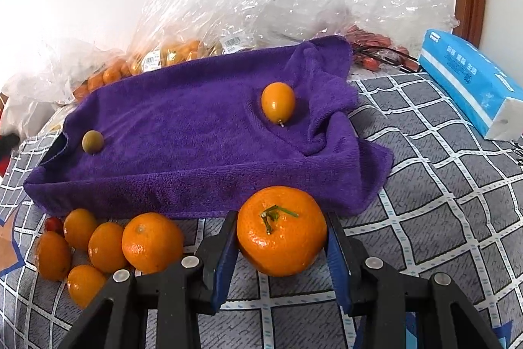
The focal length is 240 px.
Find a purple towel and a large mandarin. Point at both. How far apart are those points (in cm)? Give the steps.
Purple towel: pixel (186, 143), depth ≈ 20.4 cm
Large mandarin: pixel (281, 230), depth ≈ 9.2 cm
Offset across the image ≈ 9.7 cm
Depth offset = 20.4 - 9.2 = 11.2 cm
Distance = √(offset across the image² + depth offset²) = √(9.7² + 11.2²) = 14.8 cm
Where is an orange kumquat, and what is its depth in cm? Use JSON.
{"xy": [278, 102], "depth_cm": 19.8}
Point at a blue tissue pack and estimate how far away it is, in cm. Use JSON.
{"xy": [477, 85], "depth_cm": 16.7}
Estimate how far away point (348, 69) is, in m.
0.27
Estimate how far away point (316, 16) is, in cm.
27.7
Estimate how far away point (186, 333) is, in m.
0.04
